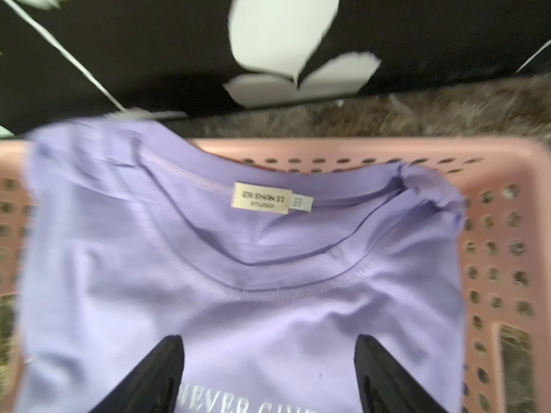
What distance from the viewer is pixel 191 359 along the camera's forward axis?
5.15 inches

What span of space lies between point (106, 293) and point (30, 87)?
0.190 m

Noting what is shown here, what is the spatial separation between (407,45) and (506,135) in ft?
0.373

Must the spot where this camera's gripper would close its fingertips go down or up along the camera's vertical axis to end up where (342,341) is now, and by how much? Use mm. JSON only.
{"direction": "down", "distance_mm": 19}

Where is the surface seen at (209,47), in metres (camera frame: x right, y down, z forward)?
(-0.050, -0.111, 0.174)

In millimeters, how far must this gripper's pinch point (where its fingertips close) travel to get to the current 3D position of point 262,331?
42

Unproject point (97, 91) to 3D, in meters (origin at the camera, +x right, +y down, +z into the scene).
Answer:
(-0.162, -0.097, 0.205)

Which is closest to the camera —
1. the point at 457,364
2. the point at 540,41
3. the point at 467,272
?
the point at 457,364

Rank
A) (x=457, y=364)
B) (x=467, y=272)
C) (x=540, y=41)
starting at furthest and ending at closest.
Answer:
(x=540, y=41) → (x=467, y=272) → (x=457, y=364)

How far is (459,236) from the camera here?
0.166 m

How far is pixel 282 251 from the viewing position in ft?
0.473

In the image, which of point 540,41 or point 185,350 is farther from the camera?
point 540,41

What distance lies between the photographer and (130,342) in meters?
0.133

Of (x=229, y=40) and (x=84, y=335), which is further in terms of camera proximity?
(x=229, y=40)

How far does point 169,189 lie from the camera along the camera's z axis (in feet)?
0.466

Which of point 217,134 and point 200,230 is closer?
point 200,230

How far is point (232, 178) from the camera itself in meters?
0.144

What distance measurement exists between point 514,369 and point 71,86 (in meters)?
0.419

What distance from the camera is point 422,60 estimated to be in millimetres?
209

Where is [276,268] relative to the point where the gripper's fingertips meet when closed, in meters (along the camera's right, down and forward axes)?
(0.004, -0.017, 0.047)

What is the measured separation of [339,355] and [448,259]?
0.080 metres

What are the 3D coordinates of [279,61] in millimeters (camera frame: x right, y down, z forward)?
(3, -112, 195)

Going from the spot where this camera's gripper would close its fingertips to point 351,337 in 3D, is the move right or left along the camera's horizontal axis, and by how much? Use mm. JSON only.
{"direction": "right", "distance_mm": 47}

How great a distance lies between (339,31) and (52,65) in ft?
0.723

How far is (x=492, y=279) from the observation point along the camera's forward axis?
0.143 meters

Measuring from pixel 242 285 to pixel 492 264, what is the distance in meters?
0.149

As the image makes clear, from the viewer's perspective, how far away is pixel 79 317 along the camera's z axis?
0.132 metres
